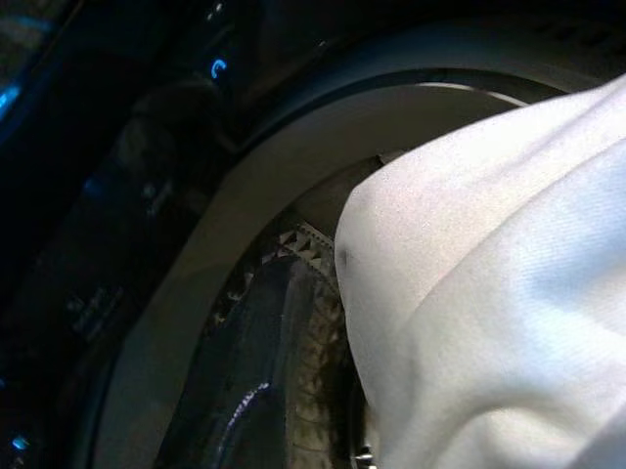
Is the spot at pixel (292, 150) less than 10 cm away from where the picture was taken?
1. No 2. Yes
1
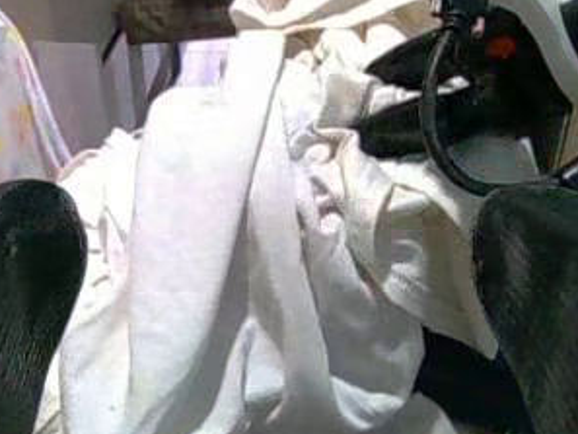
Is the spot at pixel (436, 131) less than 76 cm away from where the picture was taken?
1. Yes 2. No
1
